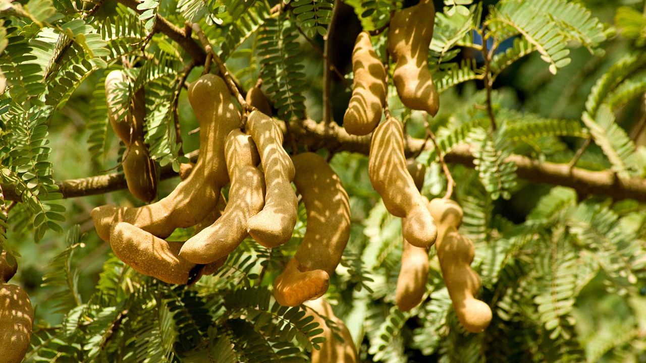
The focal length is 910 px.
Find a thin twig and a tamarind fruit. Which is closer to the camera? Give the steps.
Thin twig: at (489, 78), depth ≈ 65.9 cm
Tamarind fruit: at (200, 177), depth ≈ 47.0 cm
Compare the depths: 47.0 < 65.9
Answer: tamarind fruit
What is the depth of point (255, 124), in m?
0.470
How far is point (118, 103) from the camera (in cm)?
53.3
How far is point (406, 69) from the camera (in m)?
0.509
